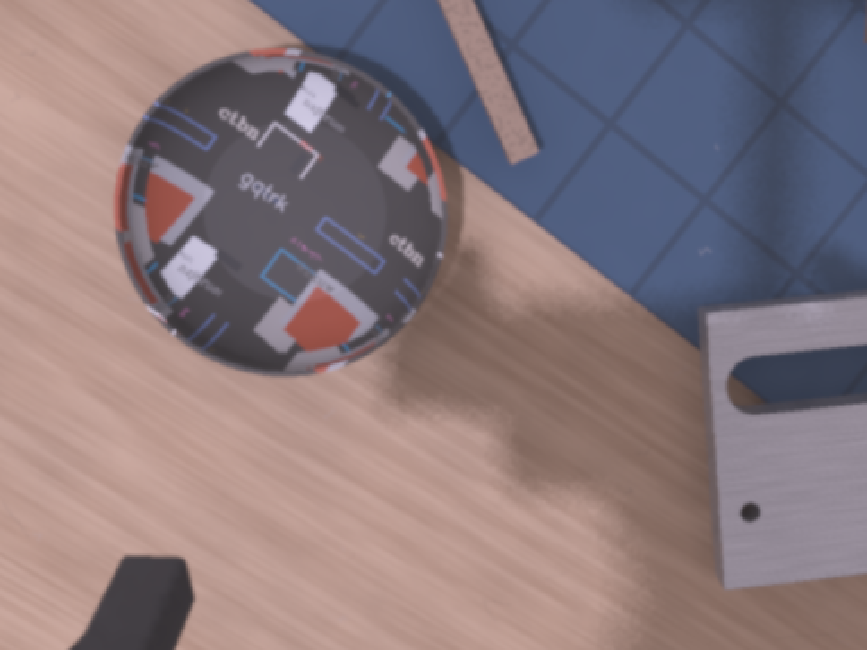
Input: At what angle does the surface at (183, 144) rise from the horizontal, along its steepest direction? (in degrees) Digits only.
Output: 36
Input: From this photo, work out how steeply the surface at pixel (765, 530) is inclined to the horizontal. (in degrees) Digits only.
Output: 0
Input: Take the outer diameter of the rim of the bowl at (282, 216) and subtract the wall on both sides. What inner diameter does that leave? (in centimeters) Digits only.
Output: 10
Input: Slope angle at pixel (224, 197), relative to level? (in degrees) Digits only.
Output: 0
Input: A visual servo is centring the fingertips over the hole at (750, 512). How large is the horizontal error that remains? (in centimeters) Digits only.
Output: 12
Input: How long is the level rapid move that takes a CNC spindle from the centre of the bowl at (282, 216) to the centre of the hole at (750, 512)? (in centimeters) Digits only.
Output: 20
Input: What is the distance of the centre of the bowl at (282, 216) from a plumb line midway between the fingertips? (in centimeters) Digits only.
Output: 8
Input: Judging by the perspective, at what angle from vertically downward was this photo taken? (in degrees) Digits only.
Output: 10
